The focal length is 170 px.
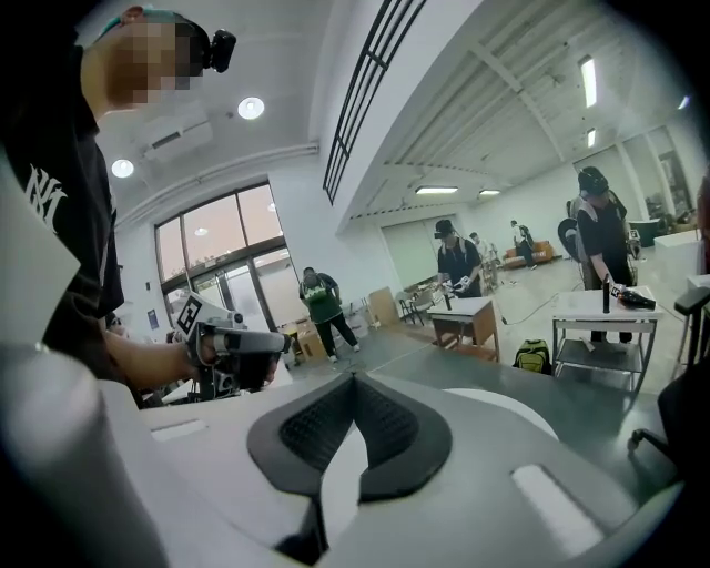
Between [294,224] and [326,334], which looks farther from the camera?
[294,224]

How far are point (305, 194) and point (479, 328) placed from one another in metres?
4.236

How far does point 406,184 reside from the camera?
292.2cm

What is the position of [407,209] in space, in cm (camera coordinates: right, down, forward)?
(155.3, -229.7, 446.1)

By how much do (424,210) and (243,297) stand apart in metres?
5.455

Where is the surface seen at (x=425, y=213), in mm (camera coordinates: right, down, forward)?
(2185, -2295, 4654)

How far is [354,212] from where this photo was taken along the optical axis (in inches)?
118.22

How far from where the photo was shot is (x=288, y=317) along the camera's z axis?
360.9cm

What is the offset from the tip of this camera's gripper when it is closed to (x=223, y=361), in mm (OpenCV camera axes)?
(-183, 53, 91)

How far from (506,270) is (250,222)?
7.556m

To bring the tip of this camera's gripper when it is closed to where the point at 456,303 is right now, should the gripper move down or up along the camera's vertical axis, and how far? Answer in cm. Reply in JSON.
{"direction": "down", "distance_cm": 10.8}

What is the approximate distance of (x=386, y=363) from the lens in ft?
6.609

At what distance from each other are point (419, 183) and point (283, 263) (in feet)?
11.309

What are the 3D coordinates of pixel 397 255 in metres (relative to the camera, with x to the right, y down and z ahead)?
(1.172, -0.881, 4.365)

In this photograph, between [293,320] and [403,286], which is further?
[403,286]

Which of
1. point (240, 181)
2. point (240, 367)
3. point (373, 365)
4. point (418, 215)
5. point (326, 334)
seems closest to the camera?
point (240, 367)

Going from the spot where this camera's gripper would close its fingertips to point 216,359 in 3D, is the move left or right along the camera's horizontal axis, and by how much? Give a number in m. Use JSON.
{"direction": "left", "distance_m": 0.189}

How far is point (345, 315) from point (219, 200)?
4.210m

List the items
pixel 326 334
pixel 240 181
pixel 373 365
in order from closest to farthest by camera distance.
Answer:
pixel 373 365 → pixel 326 334 → pixel 240 181

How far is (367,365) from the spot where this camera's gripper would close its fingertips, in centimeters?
225.8

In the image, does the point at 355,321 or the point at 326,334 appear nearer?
the point at 326,334

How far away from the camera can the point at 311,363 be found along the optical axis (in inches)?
108.91

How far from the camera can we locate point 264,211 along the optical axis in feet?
11.702

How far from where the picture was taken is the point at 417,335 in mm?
2642

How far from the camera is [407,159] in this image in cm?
208.9

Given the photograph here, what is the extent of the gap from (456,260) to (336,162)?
278.1cm

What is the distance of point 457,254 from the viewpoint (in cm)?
182.0
